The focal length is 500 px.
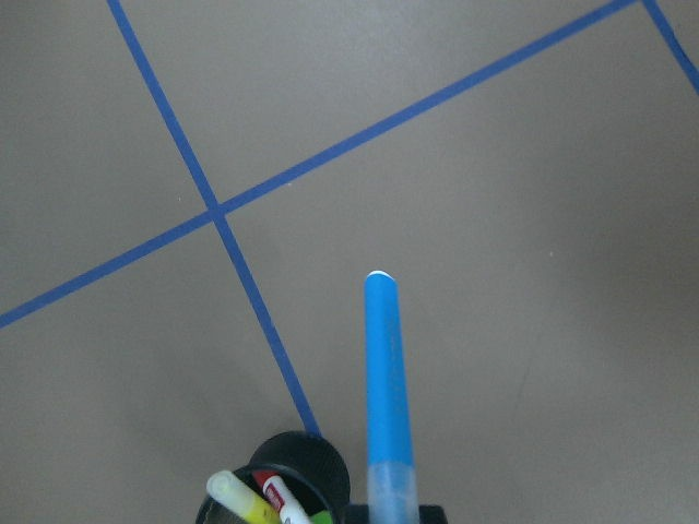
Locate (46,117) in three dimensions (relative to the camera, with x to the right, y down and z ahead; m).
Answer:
(-0.264, -0.124, 0.436)

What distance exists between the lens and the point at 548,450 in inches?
14.99

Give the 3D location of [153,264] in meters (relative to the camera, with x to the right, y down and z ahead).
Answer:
(-0.162, 0.004, 0.416)

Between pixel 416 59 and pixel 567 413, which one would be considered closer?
pixel 567 413

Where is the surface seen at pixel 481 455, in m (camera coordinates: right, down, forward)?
(0.100, 0.149, 0.384)

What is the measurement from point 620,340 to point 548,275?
0.072m

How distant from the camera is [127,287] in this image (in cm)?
41.6

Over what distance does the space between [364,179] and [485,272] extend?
122 millimetres

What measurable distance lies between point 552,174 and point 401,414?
11.98 inches

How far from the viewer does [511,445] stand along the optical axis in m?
0.383

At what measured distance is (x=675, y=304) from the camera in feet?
1.265

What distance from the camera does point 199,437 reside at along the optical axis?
0.400 m

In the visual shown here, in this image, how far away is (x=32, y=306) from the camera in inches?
16.56

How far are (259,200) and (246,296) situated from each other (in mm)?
80

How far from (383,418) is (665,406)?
1.055 feet

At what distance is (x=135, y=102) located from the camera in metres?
0.432

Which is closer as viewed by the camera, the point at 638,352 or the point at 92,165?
the point at 638,352

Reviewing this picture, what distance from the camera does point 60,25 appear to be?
443 mm

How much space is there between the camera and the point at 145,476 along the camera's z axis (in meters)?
0.399

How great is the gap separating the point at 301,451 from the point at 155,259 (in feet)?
0.641
